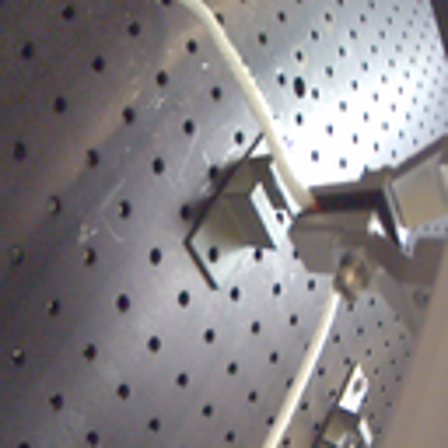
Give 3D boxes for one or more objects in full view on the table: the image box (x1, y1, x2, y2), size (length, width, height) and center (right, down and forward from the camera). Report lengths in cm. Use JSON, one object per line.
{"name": "metal bracket", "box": [186, 140, 298, 287], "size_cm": [6.6, 4.2, 3.0], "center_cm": [1.4, -0.2, 20.1]}

